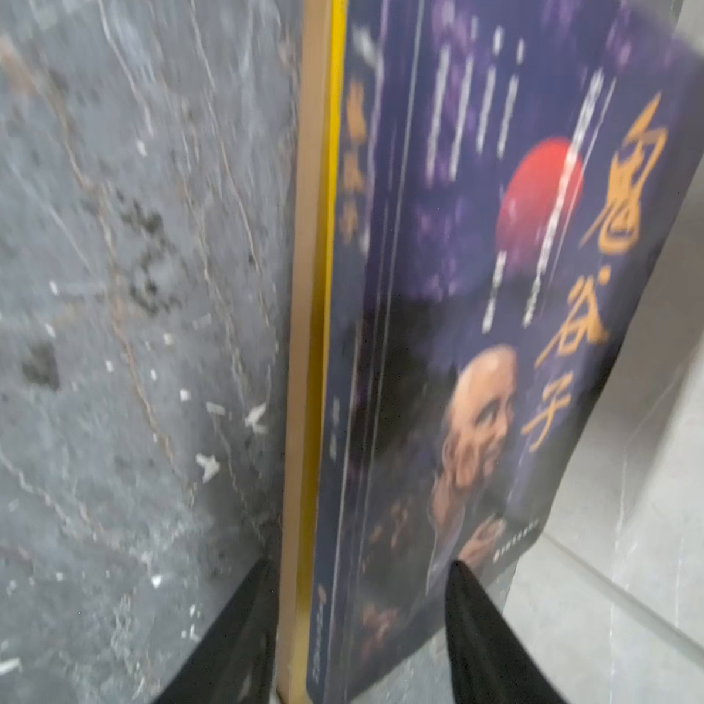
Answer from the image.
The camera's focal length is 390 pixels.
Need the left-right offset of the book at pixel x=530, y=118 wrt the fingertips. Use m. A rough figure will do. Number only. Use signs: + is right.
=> 0.04
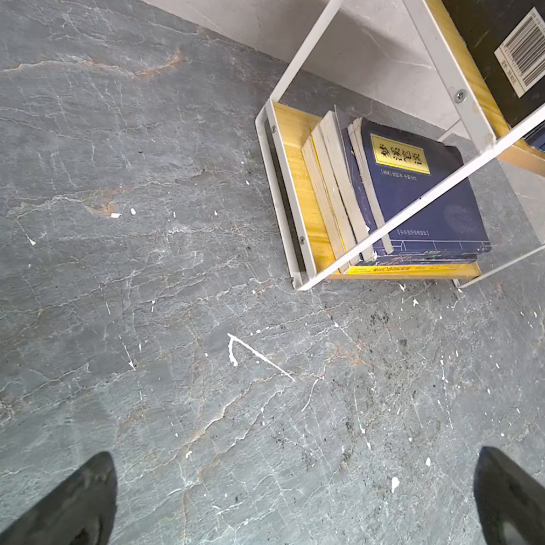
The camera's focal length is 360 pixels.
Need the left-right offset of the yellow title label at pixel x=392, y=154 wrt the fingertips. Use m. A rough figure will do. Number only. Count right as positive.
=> 0.10
